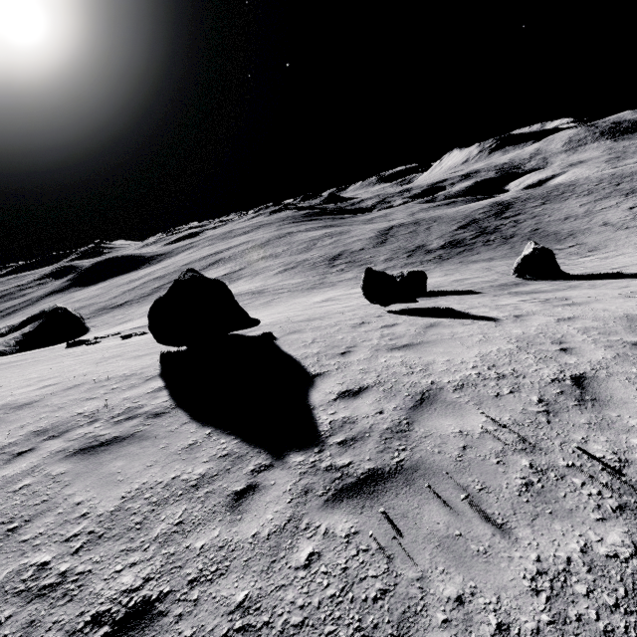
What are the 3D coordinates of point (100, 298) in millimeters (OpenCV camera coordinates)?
(-53846, -5029, 78500)

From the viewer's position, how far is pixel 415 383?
521cm

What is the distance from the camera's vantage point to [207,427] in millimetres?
4949

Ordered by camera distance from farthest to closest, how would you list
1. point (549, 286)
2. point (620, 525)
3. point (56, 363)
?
point (549, 286)
point (56, 363)
point (620, 525)

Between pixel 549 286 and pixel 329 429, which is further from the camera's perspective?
pixel 549 286

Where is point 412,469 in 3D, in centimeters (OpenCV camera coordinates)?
(102, 164, 346)

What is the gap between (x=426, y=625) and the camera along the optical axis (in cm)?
215

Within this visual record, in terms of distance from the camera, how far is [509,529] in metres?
2.69

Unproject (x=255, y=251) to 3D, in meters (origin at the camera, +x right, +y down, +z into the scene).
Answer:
(-15.11, -16.06, 76.12)

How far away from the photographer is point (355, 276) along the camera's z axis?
33.8m

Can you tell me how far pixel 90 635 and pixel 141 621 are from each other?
1.25 feet

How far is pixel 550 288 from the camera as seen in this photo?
46.4ft

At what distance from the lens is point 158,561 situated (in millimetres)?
2902

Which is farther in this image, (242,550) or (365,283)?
(365,283)

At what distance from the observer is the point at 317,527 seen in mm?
2975

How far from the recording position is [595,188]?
48.0 meters

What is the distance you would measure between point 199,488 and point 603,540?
12.6 feet

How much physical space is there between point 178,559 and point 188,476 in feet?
3.74

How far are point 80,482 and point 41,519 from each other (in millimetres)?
542

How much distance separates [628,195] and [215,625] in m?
59.2

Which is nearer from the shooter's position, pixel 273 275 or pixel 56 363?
pixel 56 363

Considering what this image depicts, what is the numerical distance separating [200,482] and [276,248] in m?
70.4

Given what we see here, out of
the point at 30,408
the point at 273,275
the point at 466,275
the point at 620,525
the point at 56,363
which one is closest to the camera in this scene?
the point at 620,525
